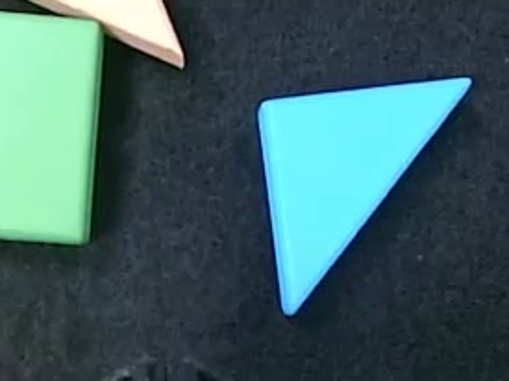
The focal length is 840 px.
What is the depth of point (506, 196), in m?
0.143
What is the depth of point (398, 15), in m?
0.143
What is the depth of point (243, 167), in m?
0.142
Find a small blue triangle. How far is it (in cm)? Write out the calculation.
Pixel: (339, 147)
Edges: (262, 106), (382, 199)
Span in the image = sqrt((382 - 262)**2 + (199 - 106)**2) = 152 px
True span ~ 2.4 cm
Distance from the camera = focal length * true span / span in the image = 840 * 2.4 / 152 = 13.3 cm
